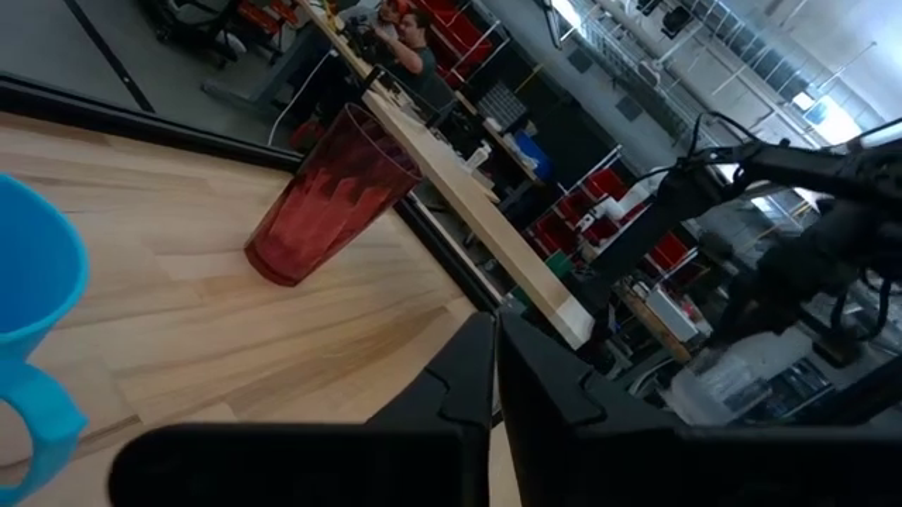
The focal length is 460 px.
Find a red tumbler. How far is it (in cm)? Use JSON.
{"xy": [358, 173], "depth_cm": 36.9}
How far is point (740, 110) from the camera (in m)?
3.73
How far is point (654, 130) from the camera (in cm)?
435.6
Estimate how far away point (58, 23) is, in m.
2.19
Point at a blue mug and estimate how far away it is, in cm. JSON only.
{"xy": [42, 248], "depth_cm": 17.4}
